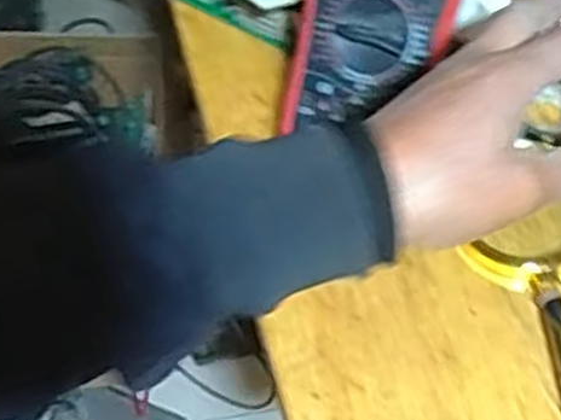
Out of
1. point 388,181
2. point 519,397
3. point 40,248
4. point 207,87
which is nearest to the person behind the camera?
point 40,248

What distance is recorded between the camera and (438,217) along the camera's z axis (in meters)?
0.372

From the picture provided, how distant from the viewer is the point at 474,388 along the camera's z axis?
47.6 centimetres

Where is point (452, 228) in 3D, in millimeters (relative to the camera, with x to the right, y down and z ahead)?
(72, 8, 376)

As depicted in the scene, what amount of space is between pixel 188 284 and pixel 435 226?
10.6cm

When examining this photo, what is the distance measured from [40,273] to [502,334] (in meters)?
0.266

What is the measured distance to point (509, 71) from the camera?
38.7cm

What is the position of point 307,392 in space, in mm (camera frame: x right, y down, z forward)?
(15, 96, 480)

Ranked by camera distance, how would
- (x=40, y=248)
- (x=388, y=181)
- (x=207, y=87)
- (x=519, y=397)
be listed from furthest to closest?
(x=207, y=87) → (x=519, y=397) → (x=388, y=181) → (x=40, y=248)

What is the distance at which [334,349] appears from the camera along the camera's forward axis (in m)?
0.493

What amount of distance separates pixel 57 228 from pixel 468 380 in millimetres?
245

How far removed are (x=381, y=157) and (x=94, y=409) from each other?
77.0cm

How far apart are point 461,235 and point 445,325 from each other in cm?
12.6

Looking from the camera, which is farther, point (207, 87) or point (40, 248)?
point (207, 87)

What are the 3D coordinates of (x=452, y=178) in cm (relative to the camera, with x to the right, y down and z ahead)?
(7.0, -1.3, 36.9)

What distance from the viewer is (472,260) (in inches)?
20.35

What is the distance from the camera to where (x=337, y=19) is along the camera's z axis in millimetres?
515

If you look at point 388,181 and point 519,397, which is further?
point 519,397

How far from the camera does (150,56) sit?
3.660 ft

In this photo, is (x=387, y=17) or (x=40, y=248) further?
(x=387, y=17)

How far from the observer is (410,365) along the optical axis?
0.486 metres

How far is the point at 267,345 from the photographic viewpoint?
498 millimetres
